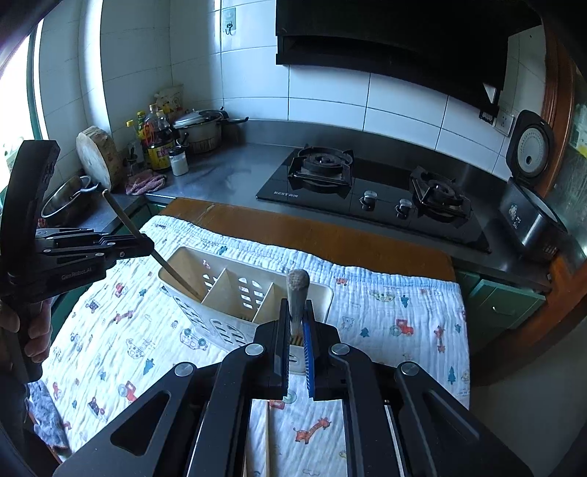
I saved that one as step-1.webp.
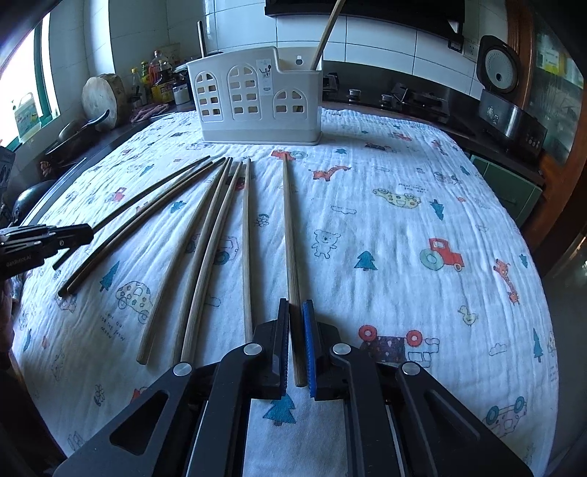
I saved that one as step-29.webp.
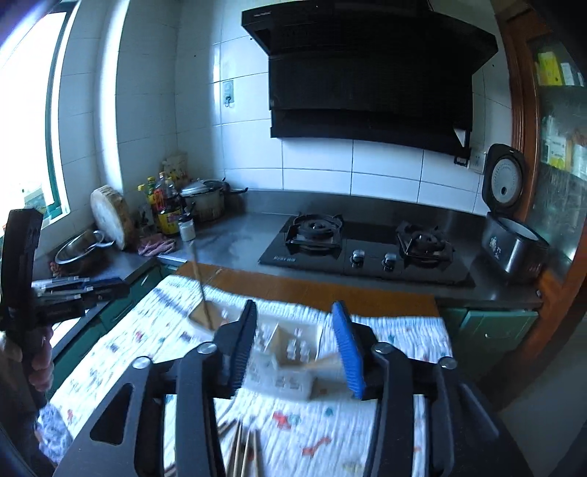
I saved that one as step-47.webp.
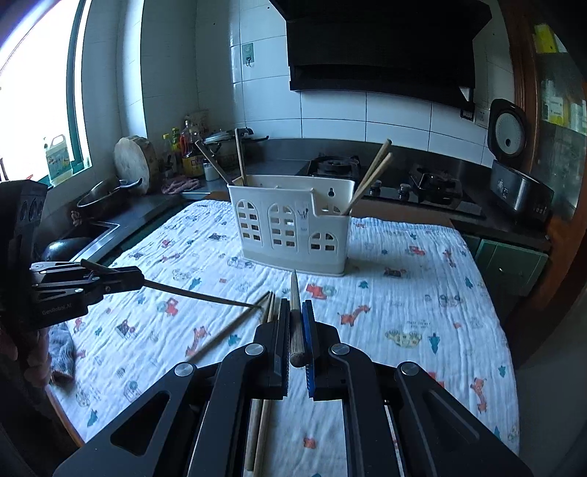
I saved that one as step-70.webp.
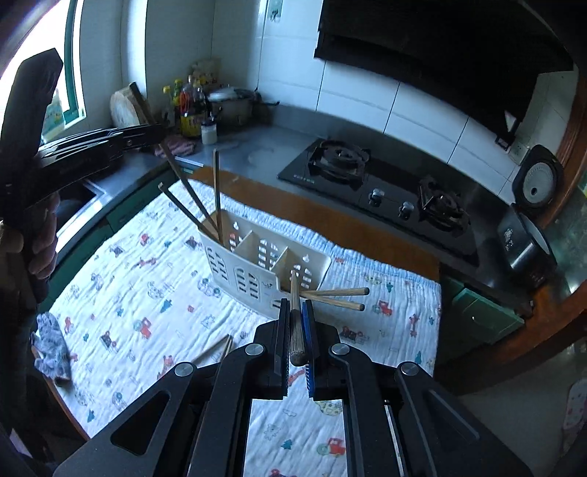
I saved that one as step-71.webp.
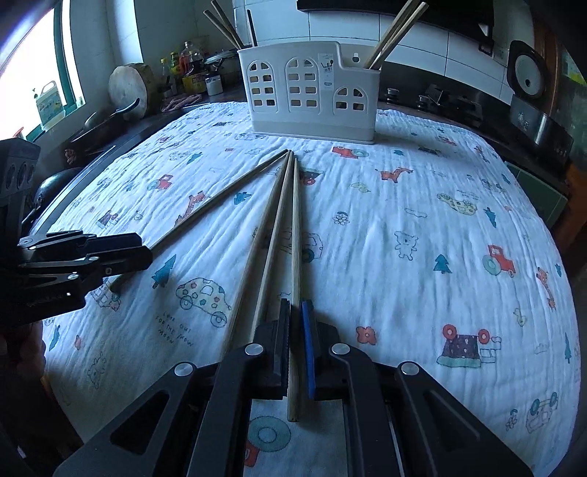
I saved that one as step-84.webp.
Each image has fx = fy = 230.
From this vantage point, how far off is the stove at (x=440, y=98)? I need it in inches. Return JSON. {"estimate_in": 21.3}
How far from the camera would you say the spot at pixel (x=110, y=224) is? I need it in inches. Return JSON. {"estimate_in": 8.2}
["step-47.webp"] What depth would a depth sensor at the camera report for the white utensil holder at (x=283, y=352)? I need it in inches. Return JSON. {"estimate_in": 11.6}
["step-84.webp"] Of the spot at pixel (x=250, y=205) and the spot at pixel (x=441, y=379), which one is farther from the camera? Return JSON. {"estimate": "spot at pixel (x=250, y=205)"}
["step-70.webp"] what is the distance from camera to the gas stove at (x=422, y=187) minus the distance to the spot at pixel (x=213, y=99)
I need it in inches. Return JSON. {"estimate_in": -13.1}
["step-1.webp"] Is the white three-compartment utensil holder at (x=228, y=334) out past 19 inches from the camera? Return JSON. {"estimate": false}
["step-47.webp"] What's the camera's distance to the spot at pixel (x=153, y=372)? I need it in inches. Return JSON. {"estimate_in": 2.5}
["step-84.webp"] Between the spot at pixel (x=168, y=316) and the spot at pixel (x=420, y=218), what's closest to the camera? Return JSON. {"estimate": "spot at pixel (x=168, y=316)"}
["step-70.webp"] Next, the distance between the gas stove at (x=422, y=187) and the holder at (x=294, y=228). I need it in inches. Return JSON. {"estimate_in": 26.5}
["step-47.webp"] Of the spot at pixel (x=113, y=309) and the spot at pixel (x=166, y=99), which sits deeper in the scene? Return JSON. {"estimate": "spot at pixel (x=166, y=99)"}
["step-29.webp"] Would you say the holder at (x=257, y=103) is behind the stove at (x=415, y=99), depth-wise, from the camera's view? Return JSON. {"estimate": false}
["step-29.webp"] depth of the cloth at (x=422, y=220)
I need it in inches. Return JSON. {"estimate_in": 7.2}
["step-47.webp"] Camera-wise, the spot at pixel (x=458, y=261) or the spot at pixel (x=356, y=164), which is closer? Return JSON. {"estimate": "spot at pixel (x=458, y=261)"}
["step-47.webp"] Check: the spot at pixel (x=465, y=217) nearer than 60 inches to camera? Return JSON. {"estimate": true}
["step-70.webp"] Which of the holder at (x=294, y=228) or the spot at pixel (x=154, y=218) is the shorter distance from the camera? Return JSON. {"estimate": "holder at (x=294, y=228)"}
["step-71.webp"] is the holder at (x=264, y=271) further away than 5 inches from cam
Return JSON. {"estimate": true}
